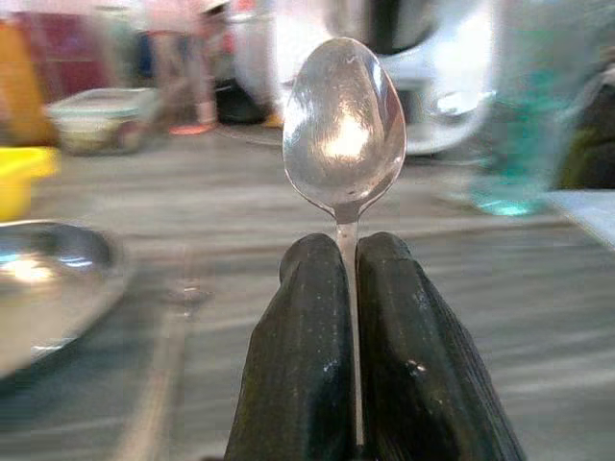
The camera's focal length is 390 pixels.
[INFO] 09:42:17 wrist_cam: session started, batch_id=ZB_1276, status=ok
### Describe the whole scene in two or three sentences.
A black two-fingered gripper holds a piece of shiny metal cutlery upright above a grey, streaked tabletop. To the left are a blurry fork-like utensil, a round metal dish and something yellow at the edge of the view. Further back, out of focus, are a lidded container, a white appliance-like object and a clear greenish glass or plastic vessel.

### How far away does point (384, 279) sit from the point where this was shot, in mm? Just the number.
72

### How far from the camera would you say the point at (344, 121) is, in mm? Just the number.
118

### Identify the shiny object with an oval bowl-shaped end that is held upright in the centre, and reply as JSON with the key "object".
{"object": "spoon"}

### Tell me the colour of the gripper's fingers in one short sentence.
The gripper's fingers are black.

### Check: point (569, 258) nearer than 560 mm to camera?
Yes.

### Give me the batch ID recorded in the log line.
ZB_1276

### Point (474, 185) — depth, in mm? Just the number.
391

